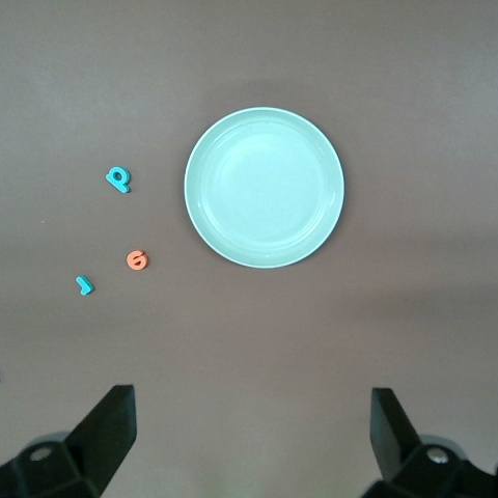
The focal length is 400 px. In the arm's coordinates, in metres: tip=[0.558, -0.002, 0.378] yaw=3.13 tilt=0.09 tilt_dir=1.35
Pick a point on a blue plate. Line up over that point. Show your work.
Blue plate: pixel (264, 176)
Where the gripper would land: (278, 237)
Offset right in the picture ≈ -0.017 m
Offset up in the picture ≈ 0.079 m
Picture right, in the arm's axes = (cos(yaw), sin(yaw)) = (cos(3.13), sin(3.13)) = (-1.000, 0.012)
Picture up, in the arm's axes = (-sin(yaw), cos(yaw)) = (-0.012, -1.000)
Move = offset right × picture right + offset up × picture up = -0.017 × (-1.000, 0.012) + 0.079 × (-0.012, -1.000) = (0.016, -0.079) m
Goal = tip + move = (0.558, -0.002) + (0.016, -0.079) = (0.574, -0.081) m
Distance to move = √(0.016² + (-0.079)²) = 0.081 m
Lined up before moving (within 0.02 m)? 0.081 ≥ 0.02, so no
